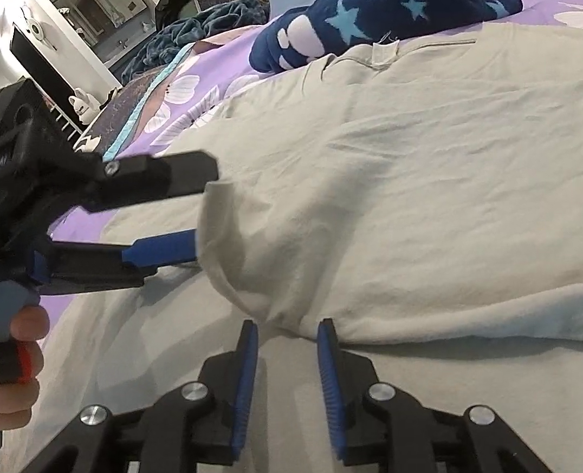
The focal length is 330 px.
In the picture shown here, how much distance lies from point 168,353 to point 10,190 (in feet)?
0.348

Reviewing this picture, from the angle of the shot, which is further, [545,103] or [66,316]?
[66,316]

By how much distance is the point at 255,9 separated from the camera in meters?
0.921

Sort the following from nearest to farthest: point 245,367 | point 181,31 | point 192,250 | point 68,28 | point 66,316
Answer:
point 245,367, point 192,250, point 66,316, point 181,31, point 68,28

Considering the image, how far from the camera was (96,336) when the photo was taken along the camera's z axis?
0.623ft

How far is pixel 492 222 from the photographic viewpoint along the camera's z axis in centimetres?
10.7

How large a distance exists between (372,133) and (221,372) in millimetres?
139

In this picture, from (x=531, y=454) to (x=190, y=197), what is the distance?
25.0 cm

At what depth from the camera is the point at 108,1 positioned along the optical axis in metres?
2.746

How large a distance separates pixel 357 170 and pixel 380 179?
1.2cm

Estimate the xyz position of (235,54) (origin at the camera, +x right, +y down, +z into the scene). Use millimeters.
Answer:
(-112, -374, 602)

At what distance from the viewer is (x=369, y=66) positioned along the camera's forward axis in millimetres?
228

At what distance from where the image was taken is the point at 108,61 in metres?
2.667

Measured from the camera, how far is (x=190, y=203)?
0.239 meters

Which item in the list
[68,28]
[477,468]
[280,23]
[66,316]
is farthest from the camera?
[68,28]

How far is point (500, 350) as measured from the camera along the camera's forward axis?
0.080 meters

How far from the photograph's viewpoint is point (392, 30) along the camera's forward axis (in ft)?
0.863

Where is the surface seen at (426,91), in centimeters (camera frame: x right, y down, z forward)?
(8.1, -8.8, 17.5)

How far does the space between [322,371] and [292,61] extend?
433mm

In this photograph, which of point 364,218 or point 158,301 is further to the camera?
point 158,301

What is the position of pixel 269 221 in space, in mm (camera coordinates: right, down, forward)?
(-9, -6, 136)

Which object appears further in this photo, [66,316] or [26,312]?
[66,316]

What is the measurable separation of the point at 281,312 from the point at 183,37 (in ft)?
3.650
